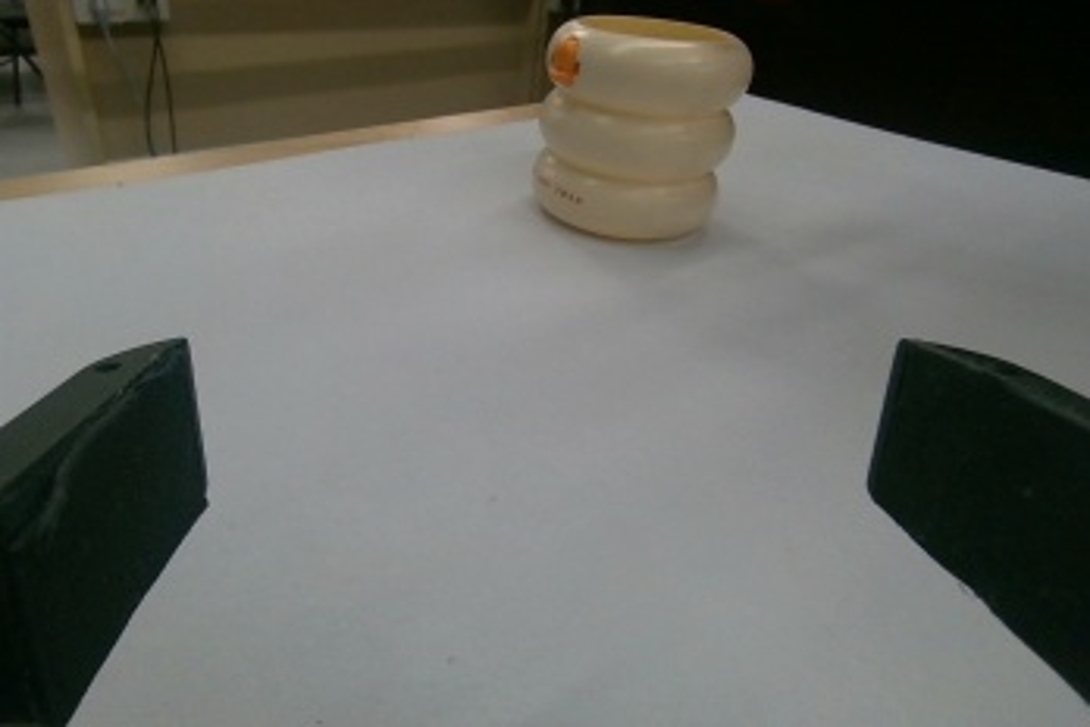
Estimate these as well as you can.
the holder @ (643, 126) physical width (cm) ... 9.8
